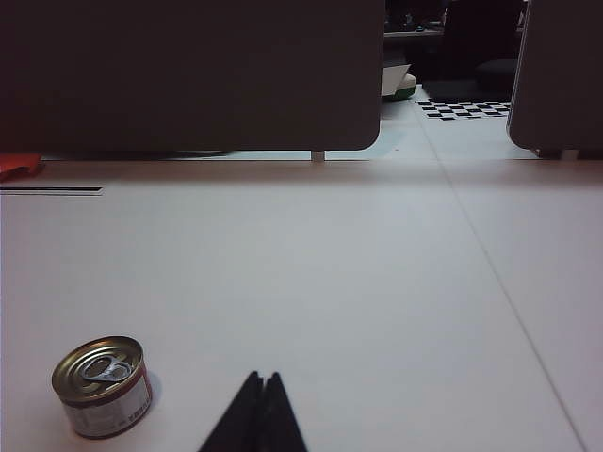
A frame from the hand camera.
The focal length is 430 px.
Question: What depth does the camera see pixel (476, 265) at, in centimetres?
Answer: Looks like 43.3 cm.

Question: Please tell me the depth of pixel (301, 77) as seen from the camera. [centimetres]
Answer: It's 65.2 cm away.

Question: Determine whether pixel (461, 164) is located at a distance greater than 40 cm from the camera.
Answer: Yes.

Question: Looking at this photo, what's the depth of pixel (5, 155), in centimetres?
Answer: About 75.4 cm from the camera.

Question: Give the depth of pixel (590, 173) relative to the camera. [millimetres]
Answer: Depth: 636 mm.

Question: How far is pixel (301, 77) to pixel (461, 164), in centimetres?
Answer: Around 29.0 cm, point to point.

